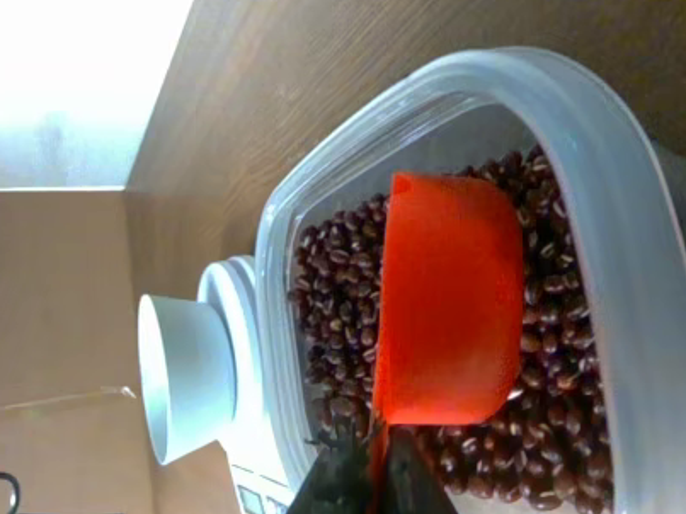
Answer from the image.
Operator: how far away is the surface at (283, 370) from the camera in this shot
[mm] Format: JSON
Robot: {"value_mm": 209}
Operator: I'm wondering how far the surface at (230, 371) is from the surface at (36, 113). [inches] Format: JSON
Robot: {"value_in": 25.4}
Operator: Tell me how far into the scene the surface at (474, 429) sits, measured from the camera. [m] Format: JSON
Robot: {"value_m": 0.161}
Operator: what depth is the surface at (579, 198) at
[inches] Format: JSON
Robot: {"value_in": 3.2}
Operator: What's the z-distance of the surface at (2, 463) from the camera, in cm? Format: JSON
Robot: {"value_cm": 104.6}
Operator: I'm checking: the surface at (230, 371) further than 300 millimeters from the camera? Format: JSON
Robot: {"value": true}
